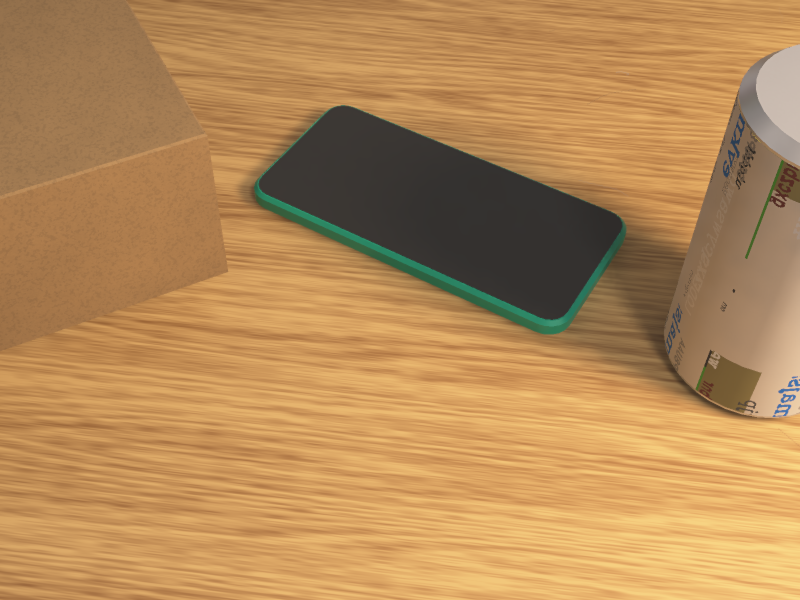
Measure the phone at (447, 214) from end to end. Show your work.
Actual span ~ 14.7 cm
Edge pixels: (292, 144), (597, 282)
Span in the image = sqrt((597 - 292)**2 + (282 - 144)**2) = 335 px
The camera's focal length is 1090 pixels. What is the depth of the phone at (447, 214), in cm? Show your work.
Distance = focal length * actual span / span in the image = 1090 * 14.7 / 335 = 47.8 cm
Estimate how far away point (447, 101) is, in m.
0.512
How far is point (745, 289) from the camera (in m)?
0.353
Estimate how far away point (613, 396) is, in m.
0.402
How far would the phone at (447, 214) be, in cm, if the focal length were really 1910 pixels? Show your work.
Distance = focal length * actual span / span in the image = 1910 * 14.7 / 335 = 83.8 cm
